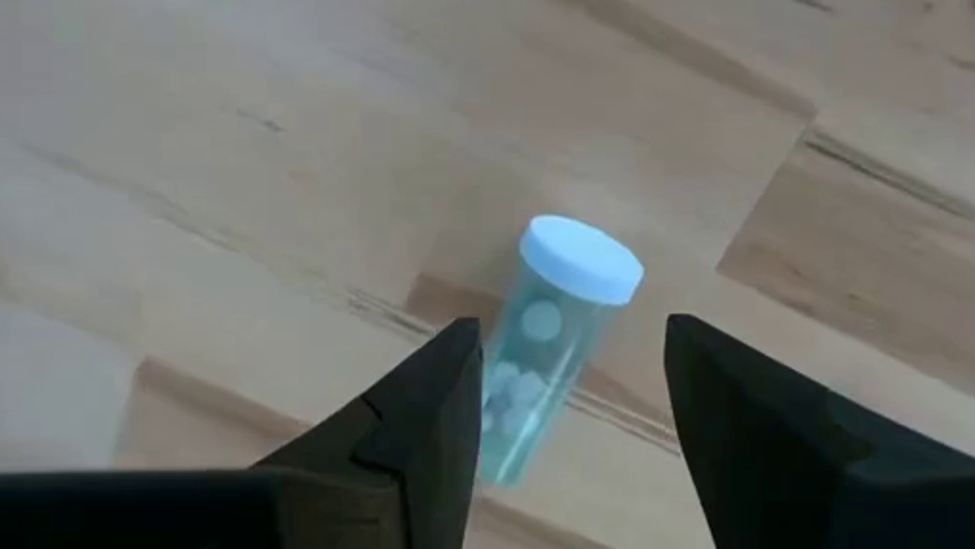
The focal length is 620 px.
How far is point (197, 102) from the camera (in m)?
0.140
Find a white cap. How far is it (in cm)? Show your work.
Location: (578, 259)
Opposite edges: (524, 232), (635, 288)
Apparent size = √((635 − 524)² + (288 − 232)²) = 124 px
True size ≈ 2.9 cm
Distance = focal length × true size ÷ apparent size = 620 × 2.9 ÷ 124 = 14.5 cm
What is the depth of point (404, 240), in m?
0.150
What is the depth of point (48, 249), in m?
0.152
